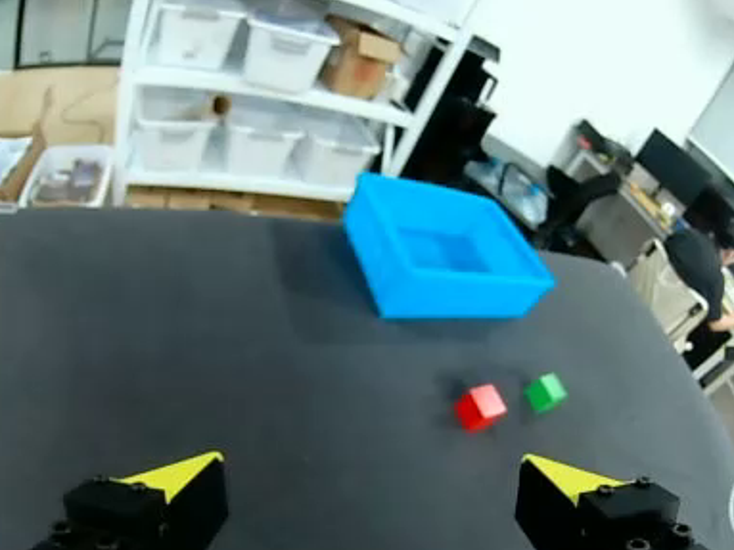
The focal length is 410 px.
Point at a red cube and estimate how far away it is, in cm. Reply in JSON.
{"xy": [480, 407], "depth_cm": 34.5}
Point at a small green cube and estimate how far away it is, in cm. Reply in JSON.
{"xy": [543, 393], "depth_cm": 40.3}
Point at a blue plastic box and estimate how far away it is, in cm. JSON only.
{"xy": [441, 253], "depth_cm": 54.0}
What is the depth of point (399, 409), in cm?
34.2
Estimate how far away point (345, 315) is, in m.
0.391
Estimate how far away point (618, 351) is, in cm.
59.0
